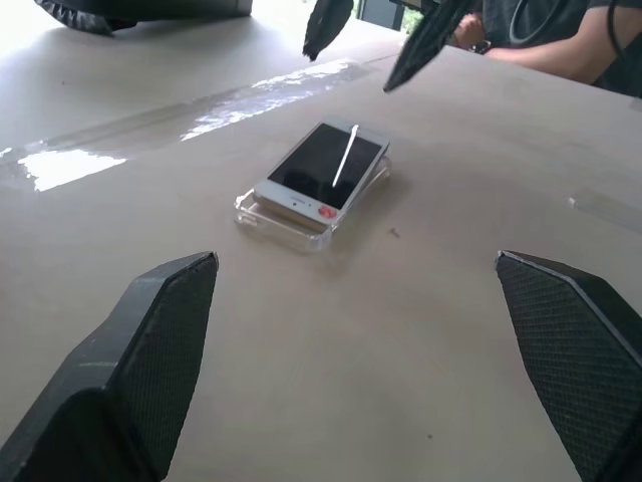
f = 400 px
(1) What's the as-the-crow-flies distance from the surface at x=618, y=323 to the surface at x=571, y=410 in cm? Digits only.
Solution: 1.9
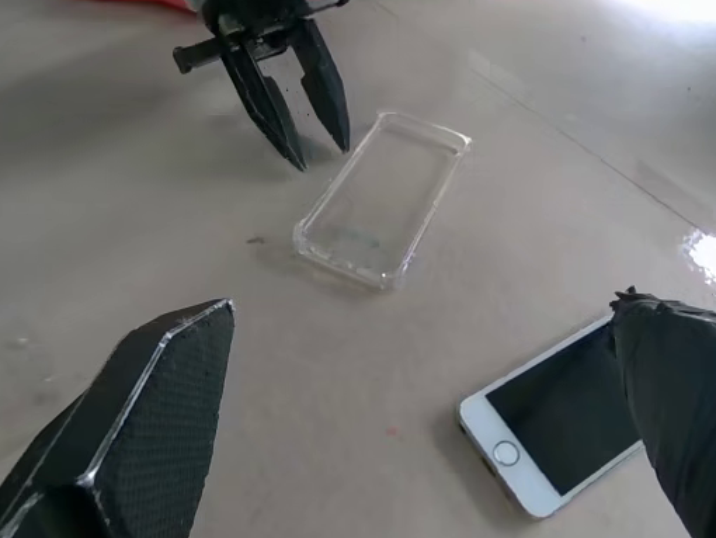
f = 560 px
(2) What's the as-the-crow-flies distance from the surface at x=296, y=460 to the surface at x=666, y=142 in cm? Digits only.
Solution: 30.0
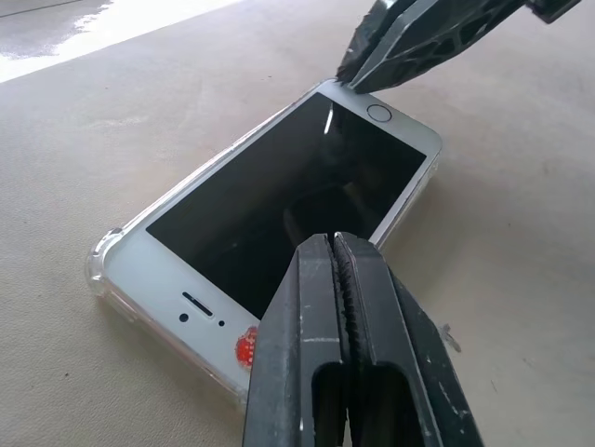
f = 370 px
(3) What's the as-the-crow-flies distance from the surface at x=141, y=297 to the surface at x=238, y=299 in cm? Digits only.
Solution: 2.3
